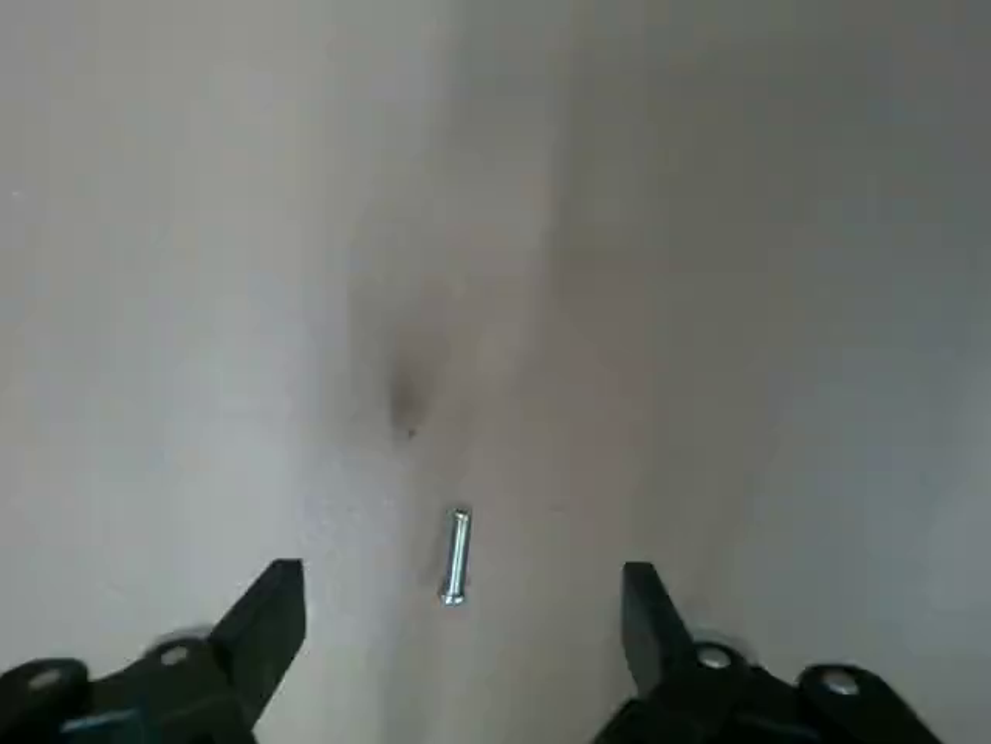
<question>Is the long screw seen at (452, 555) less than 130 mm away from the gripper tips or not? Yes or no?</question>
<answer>yes</answer>
